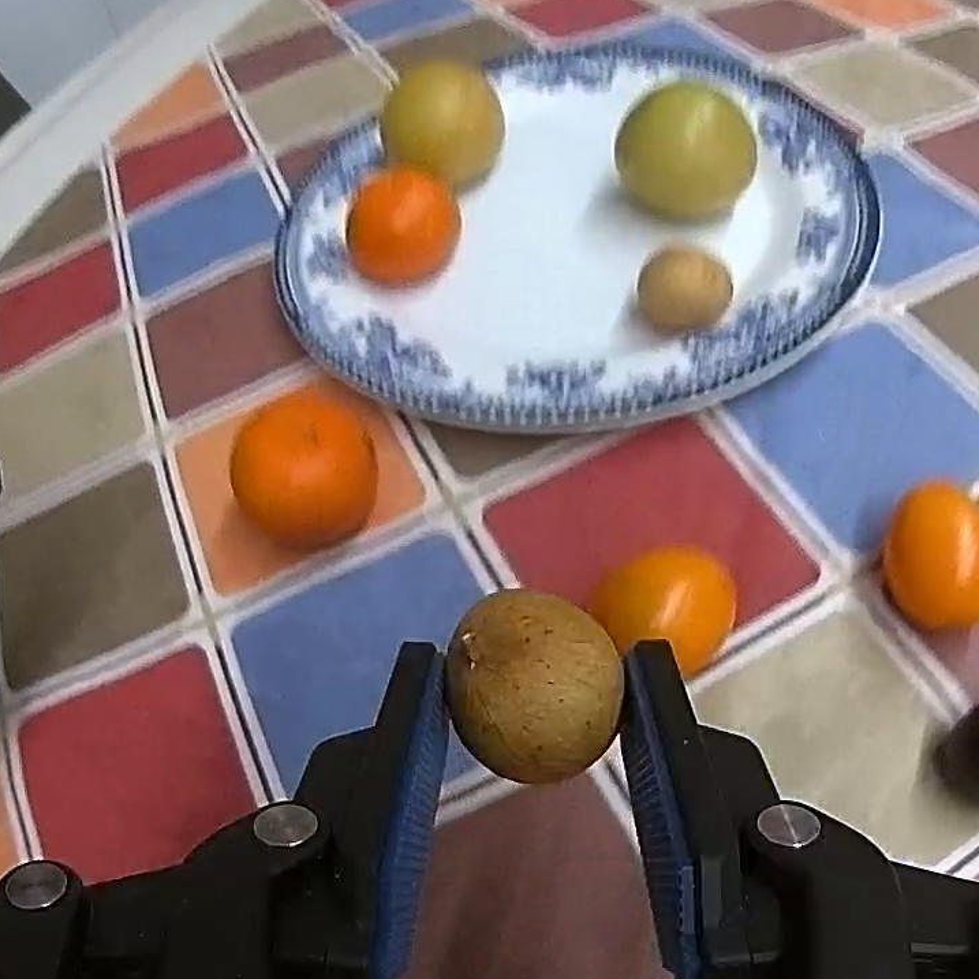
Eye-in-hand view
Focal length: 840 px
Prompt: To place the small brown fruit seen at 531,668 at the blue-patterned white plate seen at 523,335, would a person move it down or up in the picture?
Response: Up

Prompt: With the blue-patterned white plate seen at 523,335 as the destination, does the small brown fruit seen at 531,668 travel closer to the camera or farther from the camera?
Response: Farther

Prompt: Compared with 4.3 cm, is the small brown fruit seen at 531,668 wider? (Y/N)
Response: N

